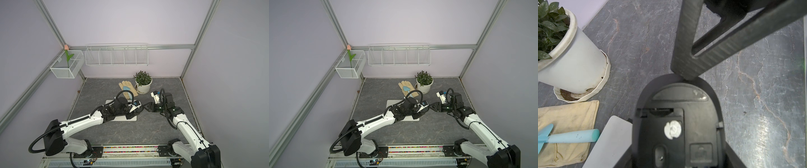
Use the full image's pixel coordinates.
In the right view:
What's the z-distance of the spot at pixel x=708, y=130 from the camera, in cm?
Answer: The camera is 7.0 centimetres from the spot at pixel x=708, y=130.
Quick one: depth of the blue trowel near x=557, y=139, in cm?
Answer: About 28.0 centimetres.
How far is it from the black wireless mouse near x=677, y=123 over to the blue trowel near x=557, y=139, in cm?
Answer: My estimate is 34.2 centimetres.
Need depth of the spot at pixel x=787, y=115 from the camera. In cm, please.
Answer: Around 24.0 centimetres.
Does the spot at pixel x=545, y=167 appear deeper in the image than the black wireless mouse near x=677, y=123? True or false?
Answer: True.
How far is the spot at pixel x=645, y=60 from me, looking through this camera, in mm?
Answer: 360 millimetres.
